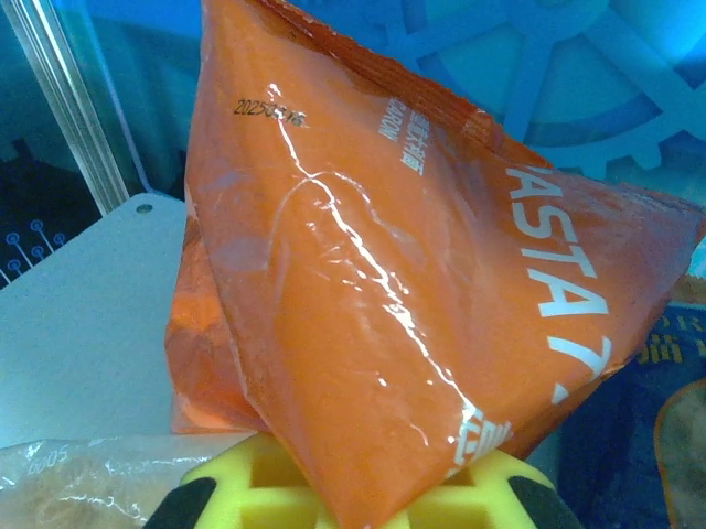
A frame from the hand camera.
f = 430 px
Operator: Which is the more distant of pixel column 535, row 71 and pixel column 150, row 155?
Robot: Pixel column 150, row 155.
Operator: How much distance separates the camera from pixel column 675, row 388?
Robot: Approx. 0.166m.
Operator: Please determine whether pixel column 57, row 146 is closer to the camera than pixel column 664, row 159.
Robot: No.
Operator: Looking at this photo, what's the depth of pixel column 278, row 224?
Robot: Approx. 0.071m.
